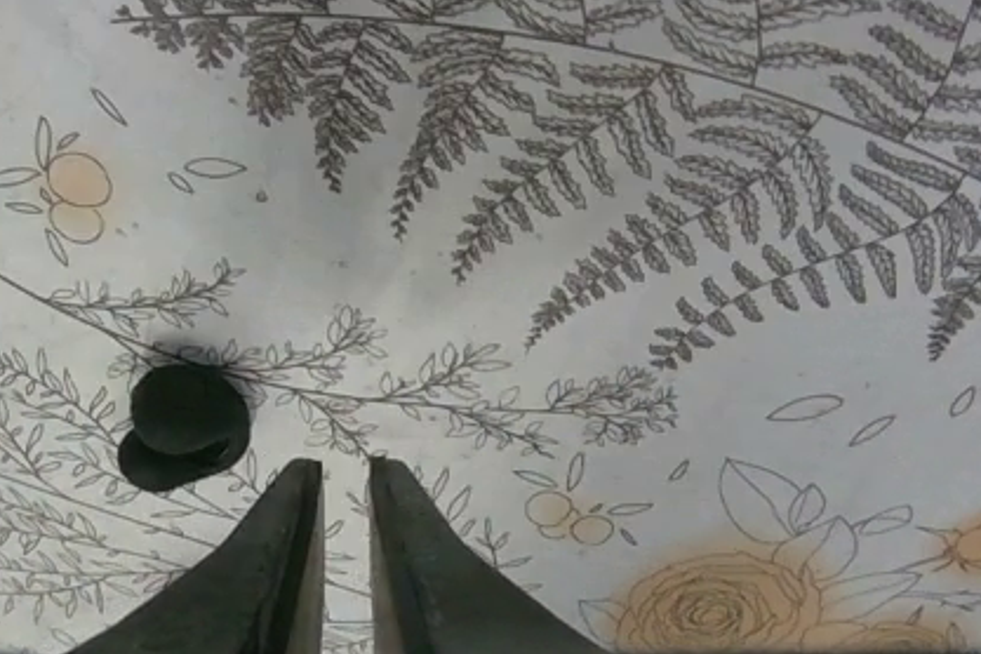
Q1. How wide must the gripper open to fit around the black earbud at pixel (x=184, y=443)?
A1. 2.1 cm, roughly.

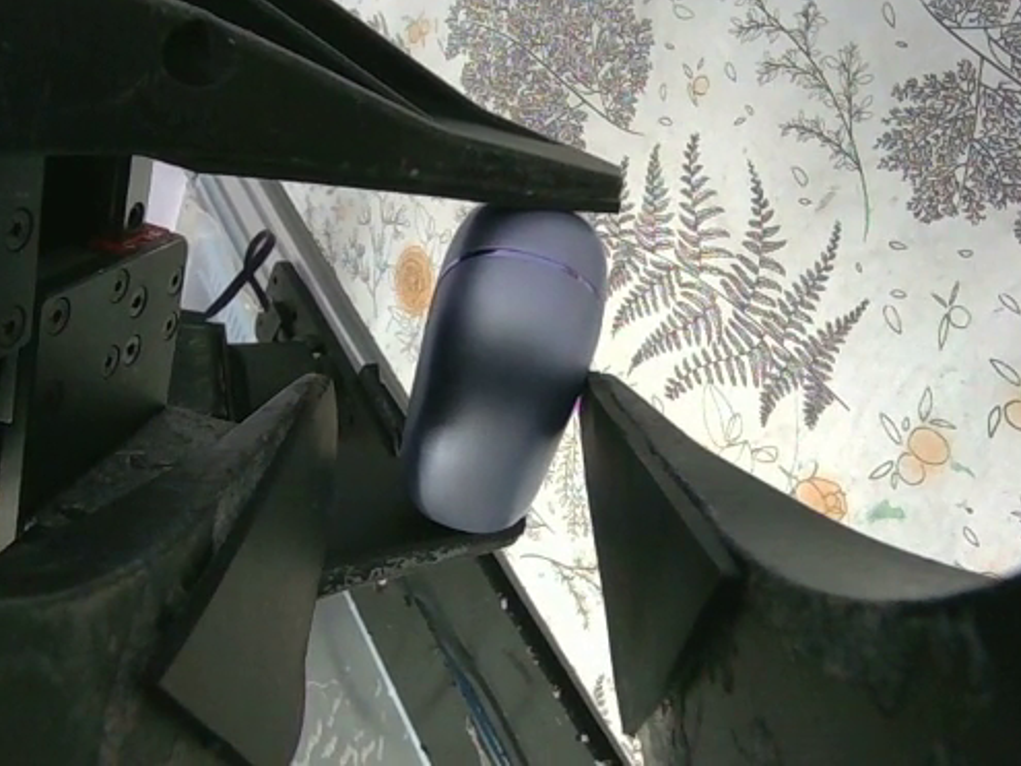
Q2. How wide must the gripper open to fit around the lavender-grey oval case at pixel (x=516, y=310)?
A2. 2.5 cm, roughly.

